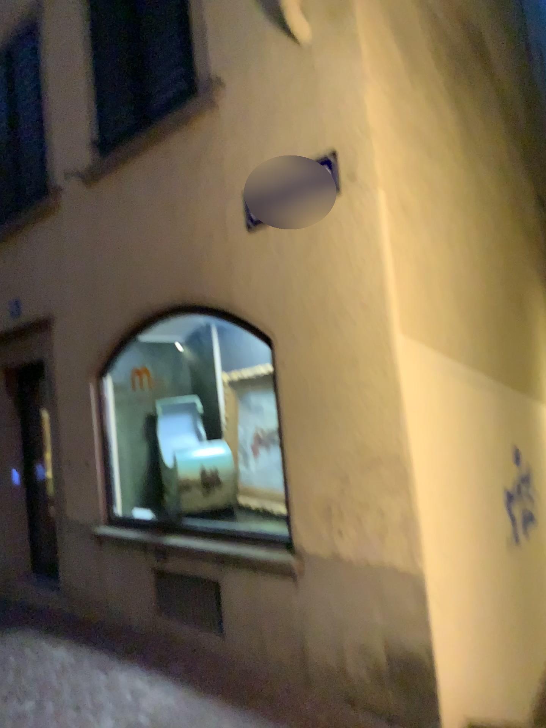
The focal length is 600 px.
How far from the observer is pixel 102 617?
4.26 m

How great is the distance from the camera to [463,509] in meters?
3.14

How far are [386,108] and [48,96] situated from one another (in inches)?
112

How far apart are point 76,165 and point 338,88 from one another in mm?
2412

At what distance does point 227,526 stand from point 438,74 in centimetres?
315

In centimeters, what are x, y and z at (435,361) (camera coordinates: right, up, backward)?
(81, -3, -298)

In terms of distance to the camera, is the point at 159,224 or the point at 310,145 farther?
the point at 159,224

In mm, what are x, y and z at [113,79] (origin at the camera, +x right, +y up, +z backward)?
(-1059, 1854, -4020)

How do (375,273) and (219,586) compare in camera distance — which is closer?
(375,273)

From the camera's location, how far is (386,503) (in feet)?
8.66

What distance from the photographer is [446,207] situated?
3662mm

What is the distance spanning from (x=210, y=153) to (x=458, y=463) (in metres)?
2.20

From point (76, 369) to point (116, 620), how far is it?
1804 mm

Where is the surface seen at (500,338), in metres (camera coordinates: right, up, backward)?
(1.66, 0.13, -4.34)

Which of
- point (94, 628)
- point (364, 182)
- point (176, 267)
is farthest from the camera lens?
point (94, 628)

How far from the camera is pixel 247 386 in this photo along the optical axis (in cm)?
438

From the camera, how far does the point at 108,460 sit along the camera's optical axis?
178 inches

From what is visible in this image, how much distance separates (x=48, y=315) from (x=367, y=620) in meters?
3.20

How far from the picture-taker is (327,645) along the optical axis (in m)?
2.87

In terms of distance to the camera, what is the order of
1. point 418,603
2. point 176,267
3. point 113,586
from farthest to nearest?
point 113,586 > point 176,267 > point 418,603

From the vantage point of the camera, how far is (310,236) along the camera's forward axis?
2926 mm

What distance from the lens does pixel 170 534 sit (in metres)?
3.80

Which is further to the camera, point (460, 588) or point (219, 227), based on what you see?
point (219, 227)
